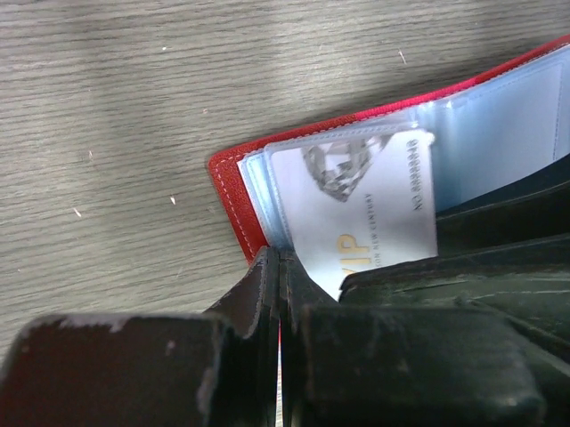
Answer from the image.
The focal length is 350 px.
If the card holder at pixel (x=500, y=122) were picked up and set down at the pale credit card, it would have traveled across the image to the left.
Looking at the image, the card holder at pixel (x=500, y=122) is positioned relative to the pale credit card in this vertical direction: up.
